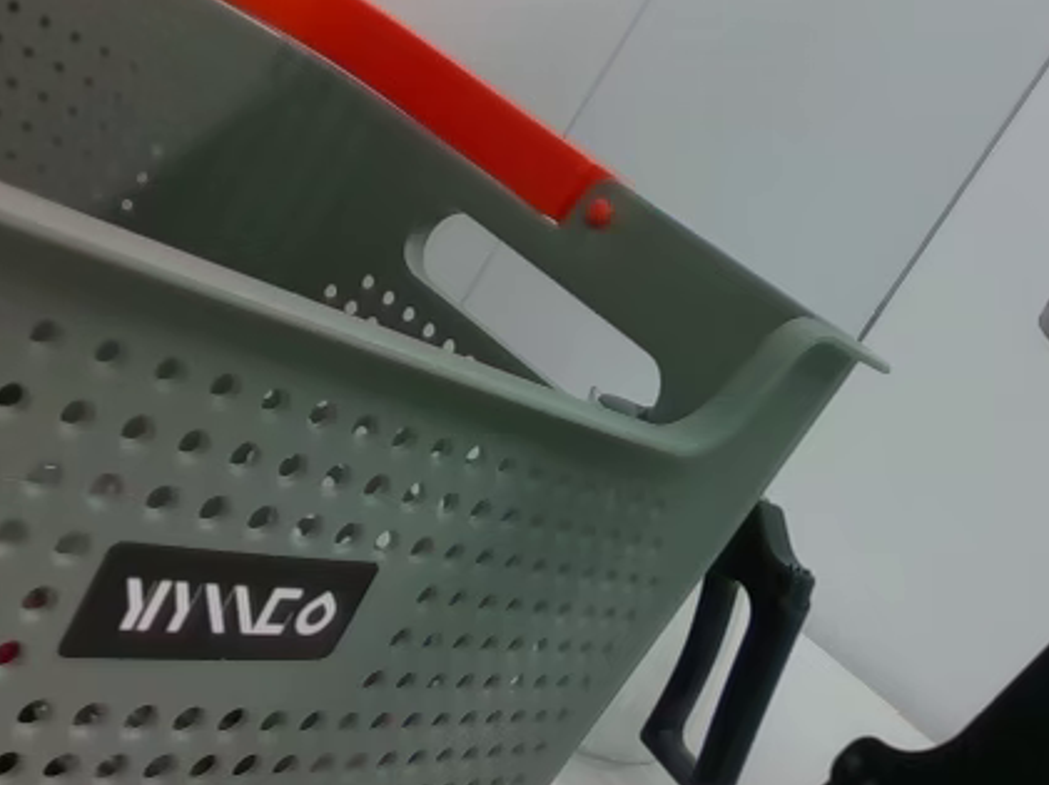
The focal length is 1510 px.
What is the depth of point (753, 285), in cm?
42.5
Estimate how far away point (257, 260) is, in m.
0.51
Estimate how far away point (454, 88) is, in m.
0.49
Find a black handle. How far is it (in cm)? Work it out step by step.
Position in the image: (761, 564)
Endpoints: (678, 784), (785, 524)
Apparent span = sqrt((785 - 678)**2 + (784 - 524)**2) = 281 px
Real span ~ 10.4 cm
Depth = focal length * real span / apparent span = 1510 * 10.4 / 281 = 55.9 cm
